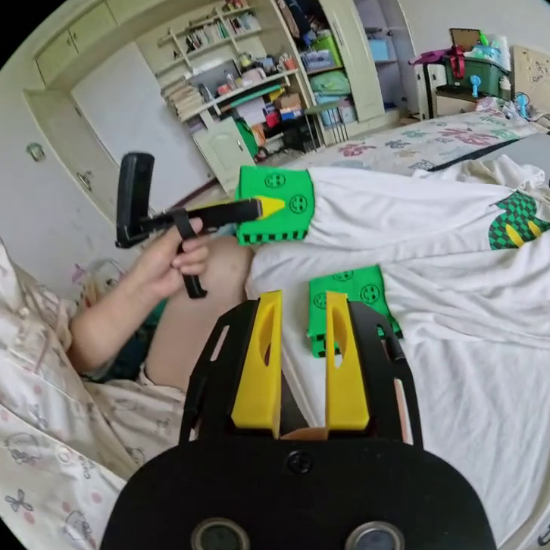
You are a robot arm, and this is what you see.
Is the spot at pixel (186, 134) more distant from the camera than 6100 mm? no
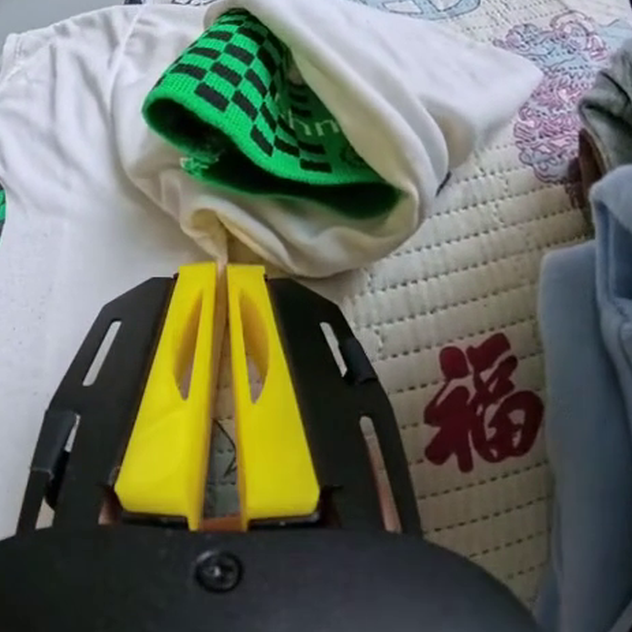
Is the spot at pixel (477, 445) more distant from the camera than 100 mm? yes
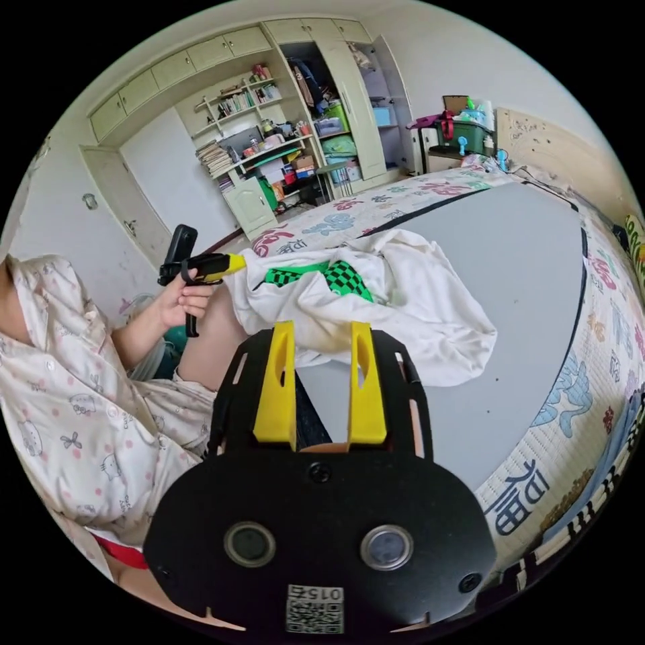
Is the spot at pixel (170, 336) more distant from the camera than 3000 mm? no
